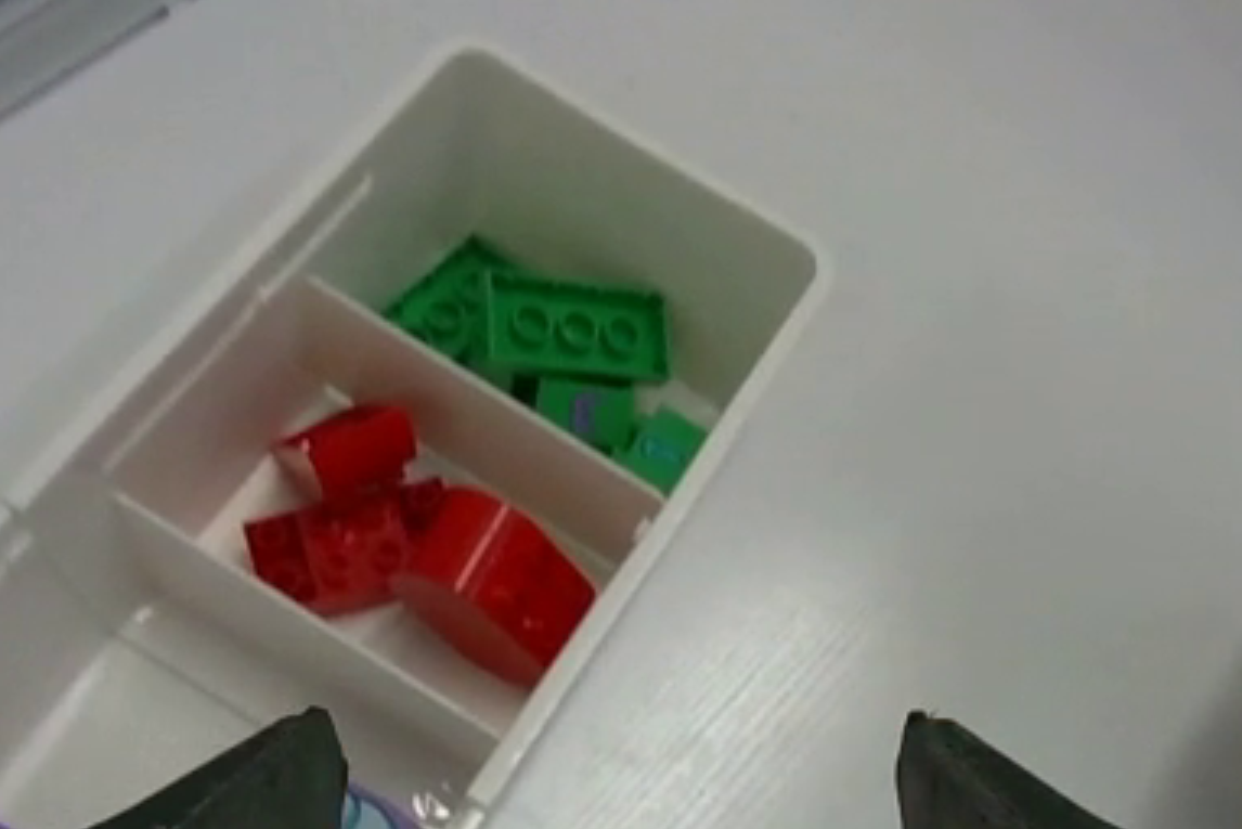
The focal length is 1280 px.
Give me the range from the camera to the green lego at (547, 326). Approximately 41.0 centimeters.
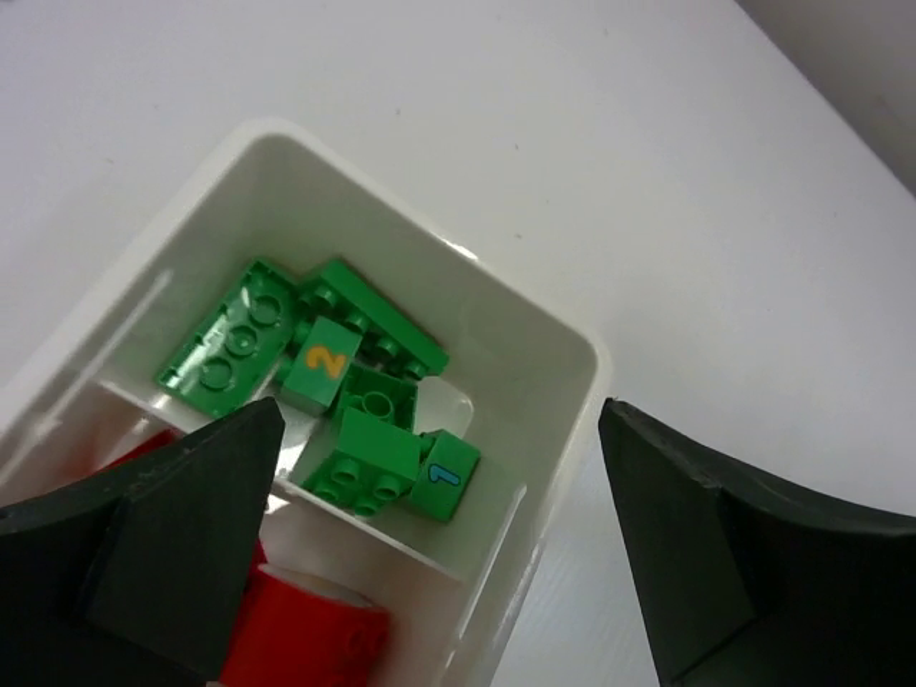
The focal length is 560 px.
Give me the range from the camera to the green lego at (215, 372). Approximately 22.0 centimeters.
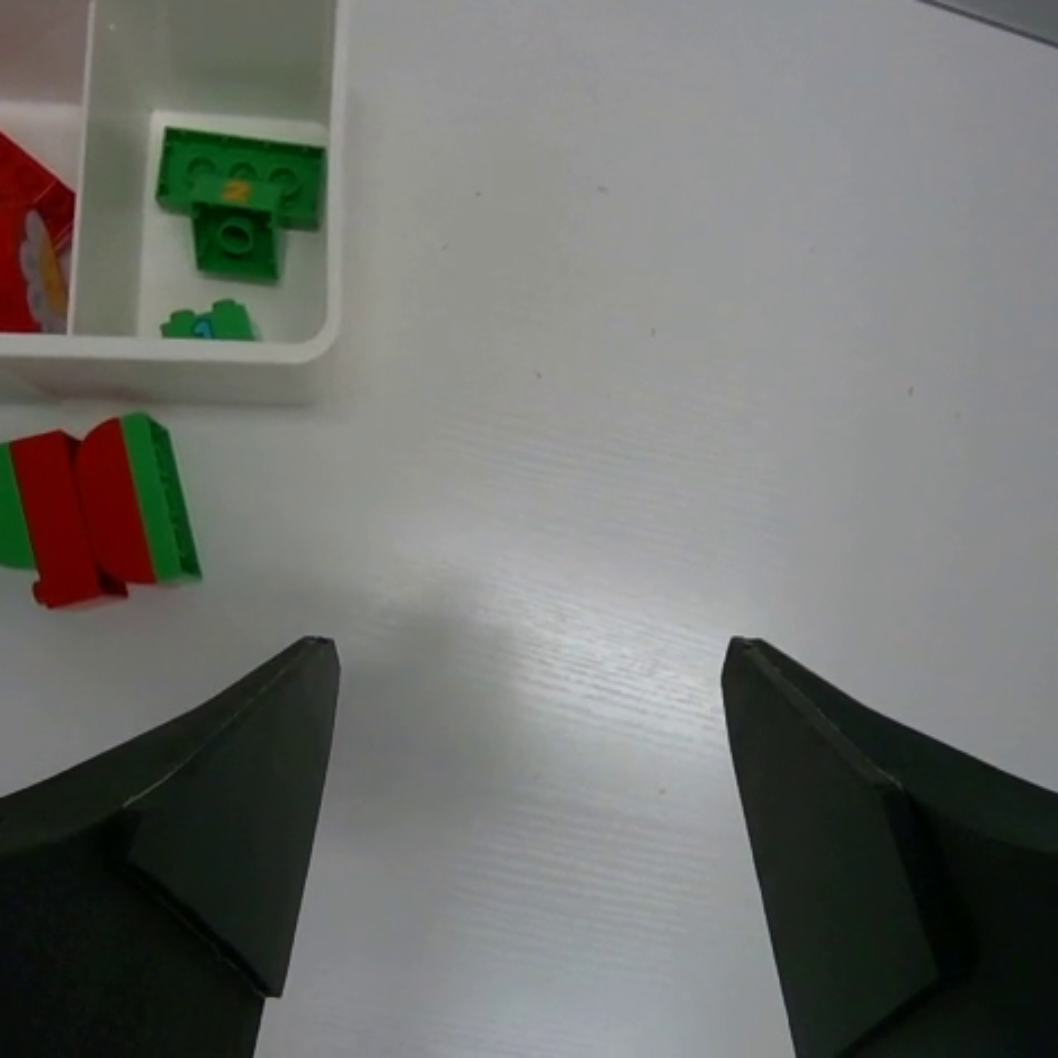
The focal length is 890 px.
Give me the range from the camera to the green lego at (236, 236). Approximately 35.0 centimeters.
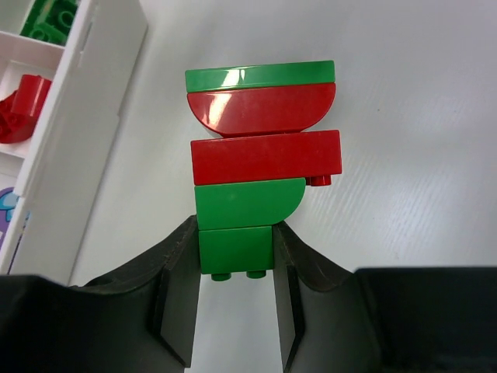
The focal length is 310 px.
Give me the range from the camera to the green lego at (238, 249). Approximately 12.8 centimeters.
